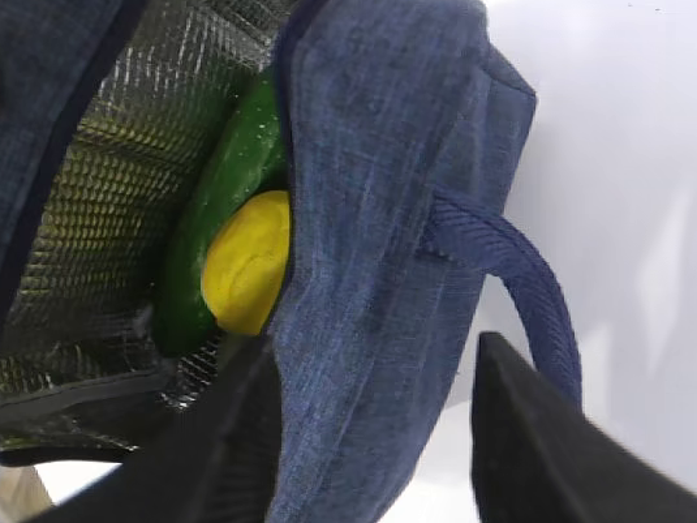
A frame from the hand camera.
Depth-wise, the spot at (637, 371) exceeds the spot at (344, 485) by 9 cm.
Of the spot at (69, 416) and the spot at (258, 55), the one farther from the camera is the spot at (258, 55).
From the camera's viewpoint, the farther of the spot at (370, 141) and the spot at (601, 194) is the spot at (601, 194).
Looking through the camera, the spot at (405, 61) is about 16 cm away.
